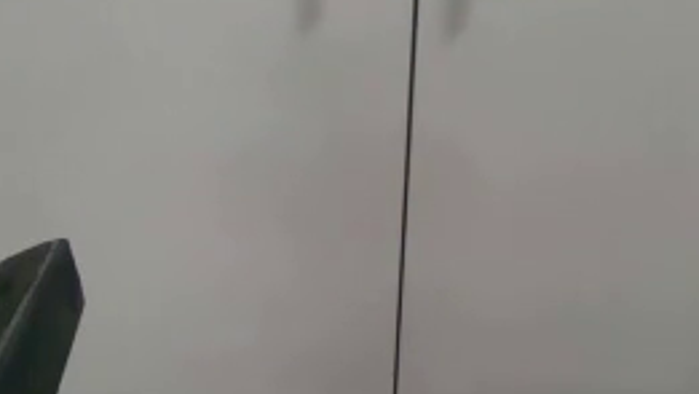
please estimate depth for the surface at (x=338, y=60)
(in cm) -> 49.8
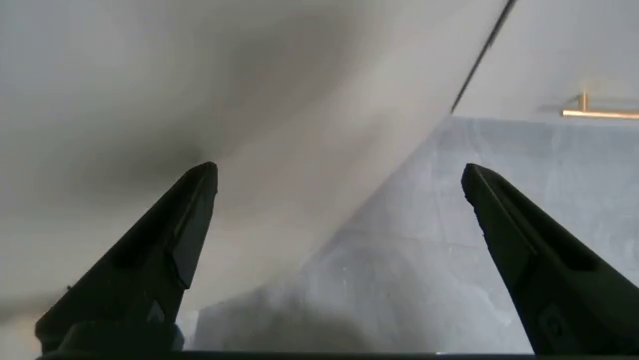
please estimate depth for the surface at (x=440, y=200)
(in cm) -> 63.5
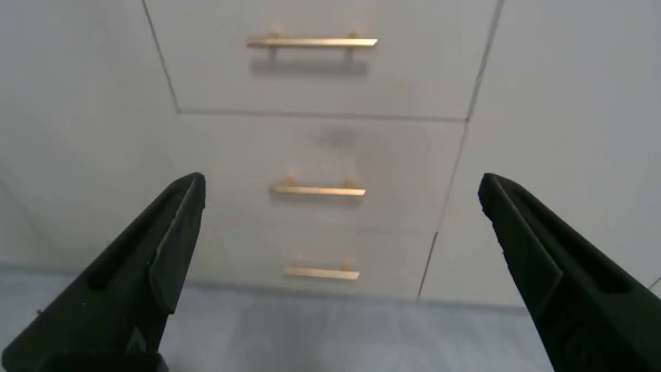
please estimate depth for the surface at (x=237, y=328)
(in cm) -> 77.3
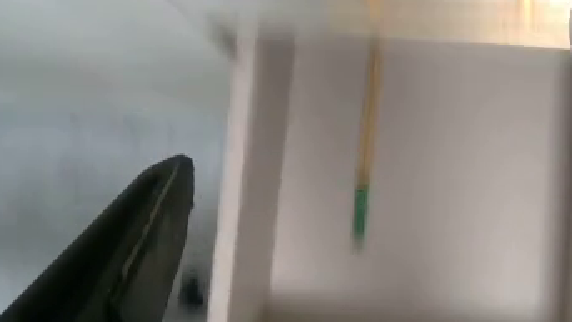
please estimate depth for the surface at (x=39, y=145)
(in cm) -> 110.9
